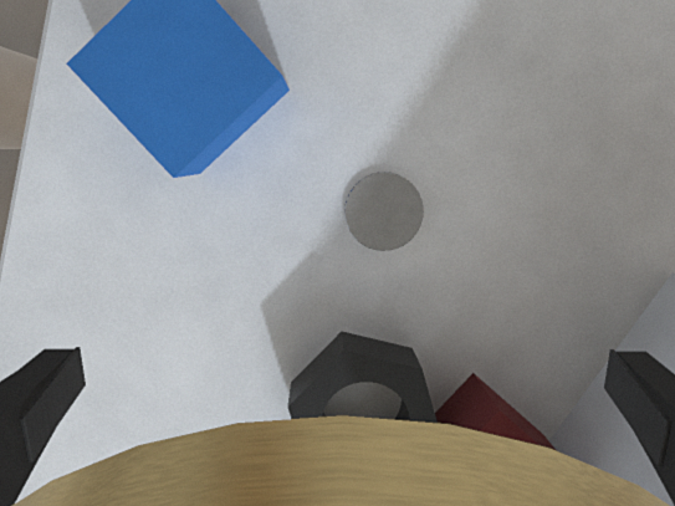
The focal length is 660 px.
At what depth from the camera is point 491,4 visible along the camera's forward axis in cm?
18.7

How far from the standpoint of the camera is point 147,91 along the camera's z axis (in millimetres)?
153

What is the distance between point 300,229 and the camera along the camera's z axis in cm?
19.5

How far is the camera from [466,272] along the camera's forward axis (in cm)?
19.8

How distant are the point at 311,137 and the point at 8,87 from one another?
42.6cm

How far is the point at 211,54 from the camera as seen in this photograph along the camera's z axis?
153 mm

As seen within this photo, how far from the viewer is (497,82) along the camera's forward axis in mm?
190

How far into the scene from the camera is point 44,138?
0.189 meters

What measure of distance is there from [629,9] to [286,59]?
9.8cm

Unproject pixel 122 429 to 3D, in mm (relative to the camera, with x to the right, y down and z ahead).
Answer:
(-66, 54, 202)

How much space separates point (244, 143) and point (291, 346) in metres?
0.062

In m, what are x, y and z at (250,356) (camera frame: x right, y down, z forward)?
(-0.026, 0.031, 0.200)

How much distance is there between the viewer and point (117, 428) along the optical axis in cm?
20.2
